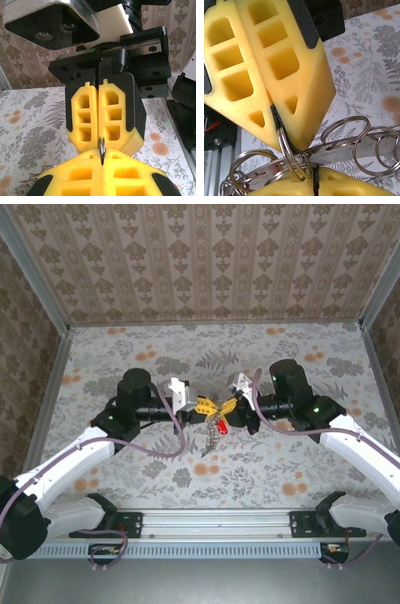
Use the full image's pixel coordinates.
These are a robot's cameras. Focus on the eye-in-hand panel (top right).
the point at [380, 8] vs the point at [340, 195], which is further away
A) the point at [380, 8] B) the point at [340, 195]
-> A) the point at [380, 8]
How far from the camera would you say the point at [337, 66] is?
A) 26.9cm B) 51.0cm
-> B) 51.0cm
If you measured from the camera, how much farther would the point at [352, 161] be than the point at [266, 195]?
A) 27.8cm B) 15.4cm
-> A) 27.8cm
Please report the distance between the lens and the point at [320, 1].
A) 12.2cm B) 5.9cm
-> A) 12.2cm
